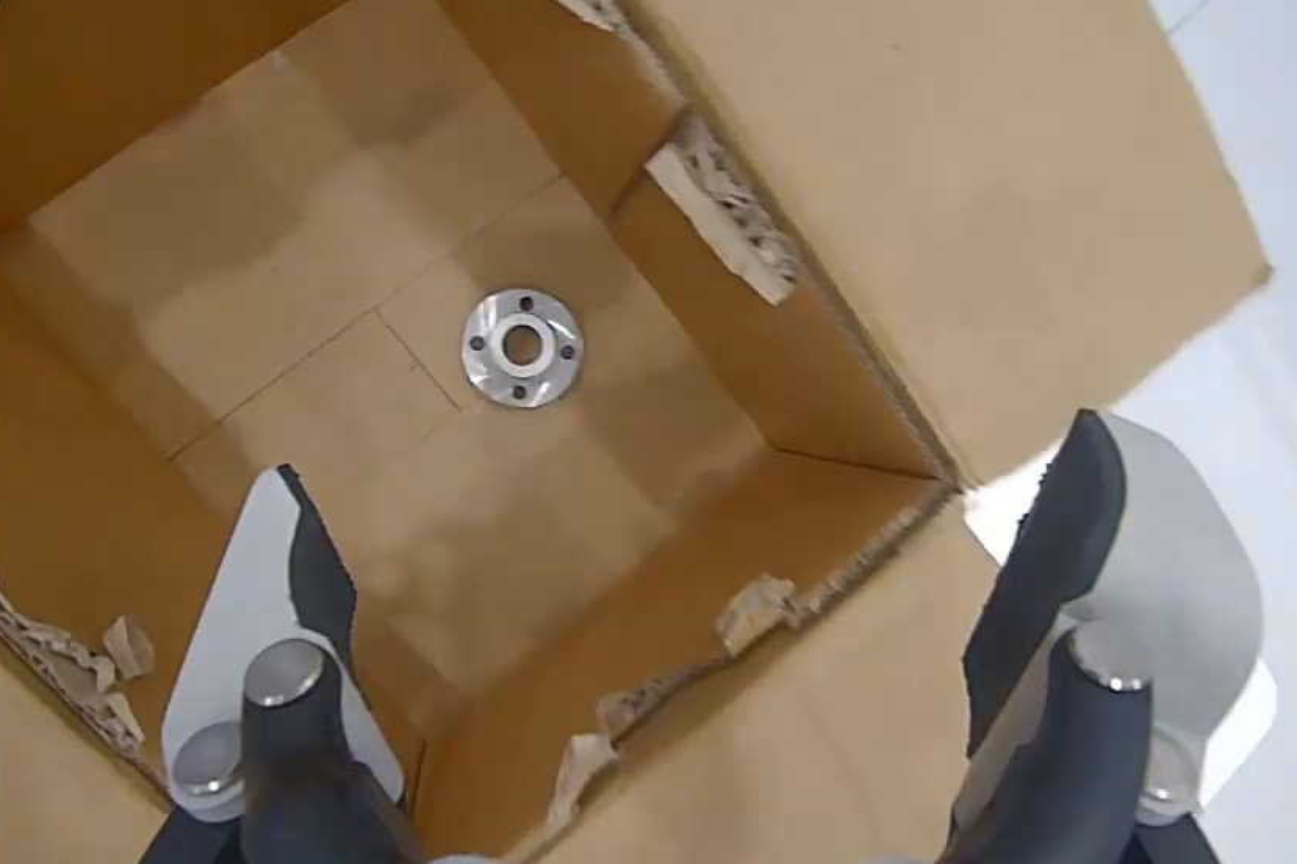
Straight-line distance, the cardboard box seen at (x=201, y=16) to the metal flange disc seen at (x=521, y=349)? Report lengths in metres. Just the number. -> 0.178
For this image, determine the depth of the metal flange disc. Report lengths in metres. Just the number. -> 0.354
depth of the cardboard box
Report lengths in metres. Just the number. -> 0.272
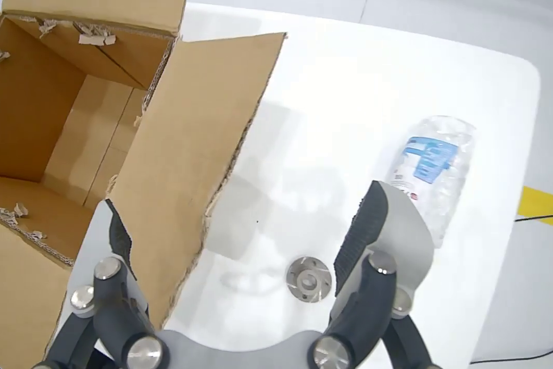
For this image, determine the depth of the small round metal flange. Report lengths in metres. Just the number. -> 0.318
